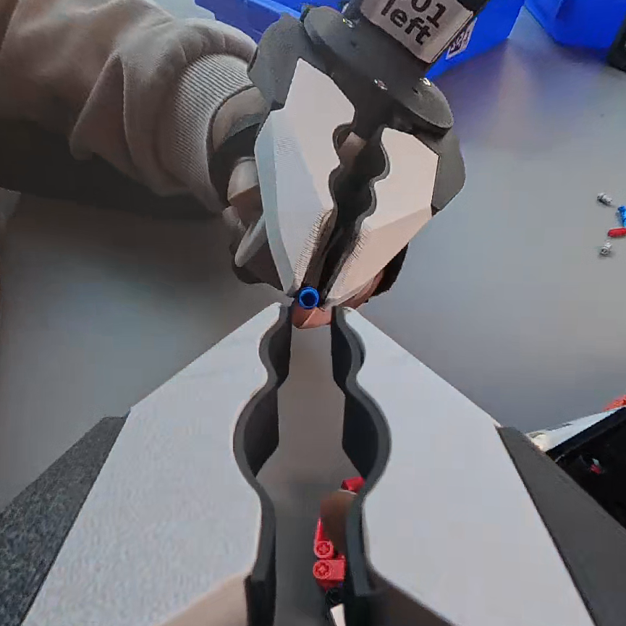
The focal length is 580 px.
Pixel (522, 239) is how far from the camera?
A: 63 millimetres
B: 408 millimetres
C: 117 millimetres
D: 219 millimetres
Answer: B: 408 millimetres
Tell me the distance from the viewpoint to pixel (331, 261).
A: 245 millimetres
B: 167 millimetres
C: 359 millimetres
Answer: B: 167 millimetres
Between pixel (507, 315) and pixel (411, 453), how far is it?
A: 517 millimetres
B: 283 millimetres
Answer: B: 283 millimetres
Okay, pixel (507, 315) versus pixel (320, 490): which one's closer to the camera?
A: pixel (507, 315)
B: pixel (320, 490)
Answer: B: pixel (320, 490)
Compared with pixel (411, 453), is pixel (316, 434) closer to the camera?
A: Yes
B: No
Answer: B: No
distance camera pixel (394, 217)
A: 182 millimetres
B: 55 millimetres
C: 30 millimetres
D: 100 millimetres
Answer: A: 182 millimetres
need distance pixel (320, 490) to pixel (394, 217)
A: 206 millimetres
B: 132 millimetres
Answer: B: 132 millimetres
